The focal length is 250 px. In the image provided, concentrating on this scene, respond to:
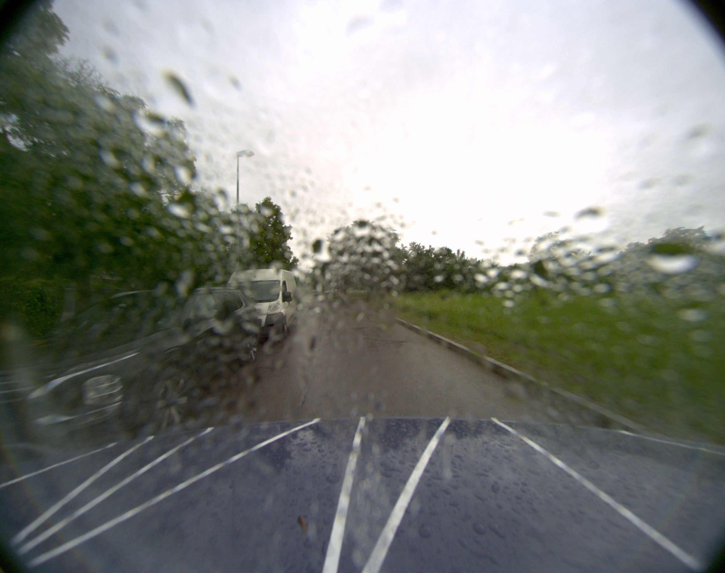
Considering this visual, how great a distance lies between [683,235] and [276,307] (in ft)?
130

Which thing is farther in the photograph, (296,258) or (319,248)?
(319,248)

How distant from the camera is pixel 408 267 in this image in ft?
91.7

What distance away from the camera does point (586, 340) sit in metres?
5.47

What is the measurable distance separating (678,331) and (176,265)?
11.4 m

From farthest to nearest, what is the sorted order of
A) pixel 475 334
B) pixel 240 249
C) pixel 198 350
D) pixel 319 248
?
pixel 319 248 → pixel 240 249 → pixel 475 334 → pixel 198 350

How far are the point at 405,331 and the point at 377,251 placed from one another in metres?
15.4

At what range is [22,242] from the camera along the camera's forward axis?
4100 mm

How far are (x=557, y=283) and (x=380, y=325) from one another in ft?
72.6

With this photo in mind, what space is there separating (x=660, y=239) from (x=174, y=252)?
141 feet

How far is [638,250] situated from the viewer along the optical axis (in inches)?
1132

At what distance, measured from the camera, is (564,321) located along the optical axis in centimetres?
768

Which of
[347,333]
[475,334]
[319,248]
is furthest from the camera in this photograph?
[319,248]

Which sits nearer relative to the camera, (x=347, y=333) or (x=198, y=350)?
(x=198, y=350)

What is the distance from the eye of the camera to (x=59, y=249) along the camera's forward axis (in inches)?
173

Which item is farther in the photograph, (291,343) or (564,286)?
(564,286)

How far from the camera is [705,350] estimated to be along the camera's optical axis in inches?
168

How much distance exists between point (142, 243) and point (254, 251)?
9406 millimetres

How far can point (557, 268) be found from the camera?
79.5 feet

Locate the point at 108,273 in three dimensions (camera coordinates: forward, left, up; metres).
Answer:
(4.71, 4.72, 0.29)

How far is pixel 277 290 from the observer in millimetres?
9665

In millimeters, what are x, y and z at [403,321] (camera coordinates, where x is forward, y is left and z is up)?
(11669, -1818, -1446)

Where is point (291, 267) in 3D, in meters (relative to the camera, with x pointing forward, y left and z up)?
(29.35, 8.31, 2.47)
